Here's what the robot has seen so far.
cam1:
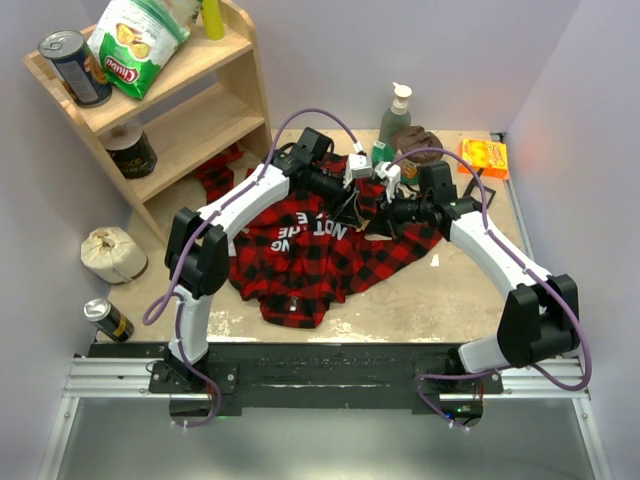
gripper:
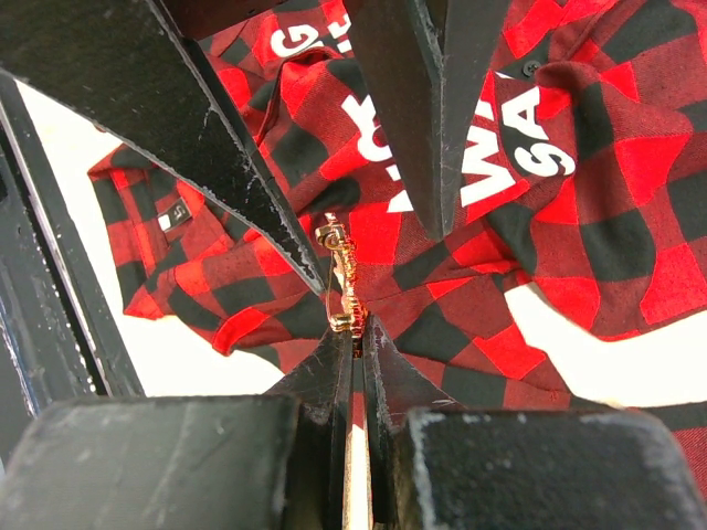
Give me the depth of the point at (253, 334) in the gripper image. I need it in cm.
~31.1 cm.
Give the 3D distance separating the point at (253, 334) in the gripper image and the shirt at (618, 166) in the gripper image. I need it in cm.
~25.3 cm.
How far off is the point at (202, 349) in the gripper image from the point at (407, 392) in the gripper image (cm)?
~29.5 cm.
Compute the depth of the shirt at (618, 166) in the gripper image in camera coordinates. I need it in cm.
~23.7 cm.
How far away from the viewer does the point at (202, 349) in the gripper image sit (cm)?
~34.1 cm.
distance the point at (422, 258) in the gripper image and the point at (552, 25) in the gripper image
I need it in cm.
~17.7 cm.
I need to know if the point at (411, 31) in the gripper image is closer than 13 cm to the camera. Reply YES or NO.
YES.
